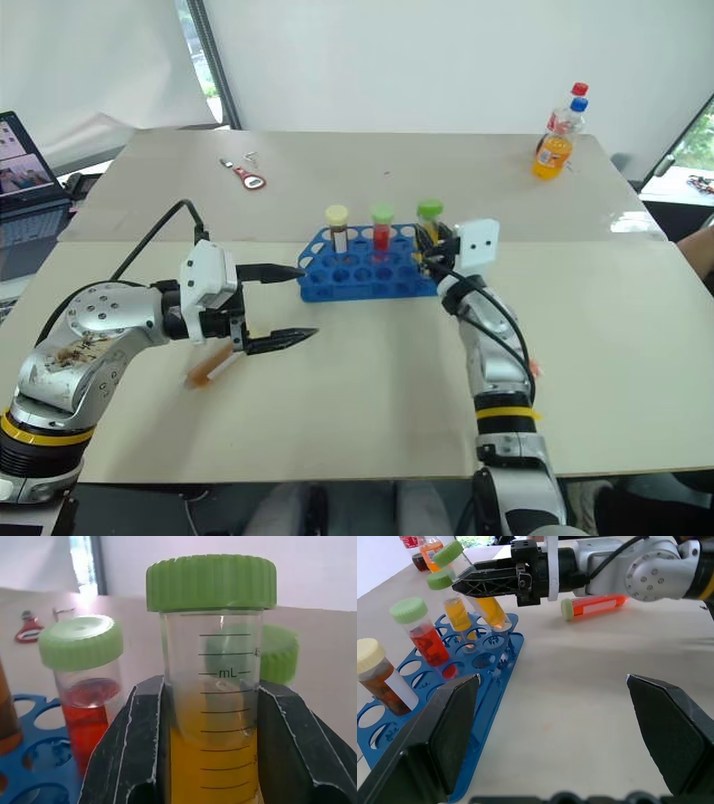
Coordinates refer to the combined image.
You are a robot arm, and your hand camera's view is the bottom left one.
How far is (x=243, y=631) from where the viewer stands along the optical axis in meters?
0.080

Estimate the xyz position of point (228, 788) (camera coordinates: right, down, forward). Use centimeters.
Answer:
(1.3, 3.0, 8.8)

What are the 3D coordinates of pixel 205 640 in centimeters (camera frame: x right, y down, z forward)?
(0.6, -0.7, 7.9)

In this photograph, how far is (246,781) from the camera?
0.090m

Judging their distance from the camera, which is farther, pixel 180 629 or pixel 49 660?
pixel 49 660

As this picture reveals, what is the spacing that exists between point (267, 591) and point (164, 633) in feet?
0.088

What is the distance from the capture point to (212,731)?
84 millimetres

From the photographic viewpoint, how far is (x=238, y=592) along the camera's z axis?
7.6 centimetres

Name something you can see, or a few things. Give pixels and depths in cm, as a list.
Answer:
- yellow tube (211,693): 8.3 cm

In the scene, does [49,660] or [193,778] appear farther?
[49,660]

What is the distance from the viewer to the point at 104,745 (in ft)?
0.221

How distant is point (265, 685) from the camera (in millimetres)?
91

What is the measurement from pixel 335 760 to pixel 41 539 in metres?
1.012

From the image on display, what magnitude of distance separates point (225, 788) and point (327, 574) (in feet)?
2.345

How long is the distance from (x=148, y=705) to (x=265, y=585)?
39mm

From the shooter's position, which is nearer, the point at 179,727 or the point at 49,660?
the point at 179,727

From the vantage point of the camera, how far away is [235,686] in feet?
0.274

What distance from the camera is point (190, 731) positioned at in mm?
84
